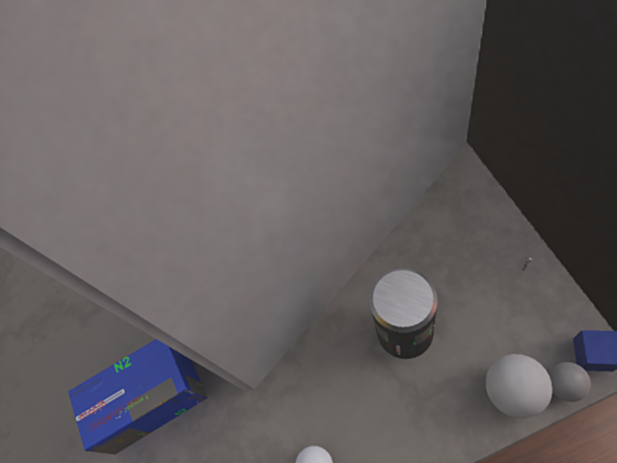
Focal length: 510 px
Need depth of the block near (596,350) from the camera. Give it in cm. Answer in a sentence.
The block near (596,350) has a depth from the camera of 52.6 cm.

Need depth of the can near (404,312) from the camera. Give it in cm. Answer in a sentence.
The can near (404,312) has a depth from the camera of 49.2 cm.

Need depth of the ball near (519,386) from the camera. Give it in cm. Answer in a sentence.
The ball near (519,386) has a depth from the camera of 49.9 cm.

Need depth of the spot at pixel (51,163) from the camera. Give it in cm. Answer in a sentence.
The spot at pixel (51,163) has a depth from the camera of 23.8 cm.

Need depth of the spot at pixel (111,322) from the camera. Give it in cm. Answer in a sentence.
The spot at pixel (111,322) has a depth from the camera of 68.4 cm.

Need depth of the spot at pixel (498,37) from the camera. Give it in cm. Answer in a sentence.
The spot at pixel (498,37) has a depth from the camera of 116.3 cm.

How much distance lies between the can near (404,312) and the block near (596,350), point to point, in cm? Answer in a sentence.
distance from the can near (404,312) to the block near (596,350) is roughly 21.2 cm

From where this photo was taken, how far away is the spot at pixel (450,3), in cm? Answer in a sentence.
The depth of the spot at pixel (450,3) is 44.6 cm.

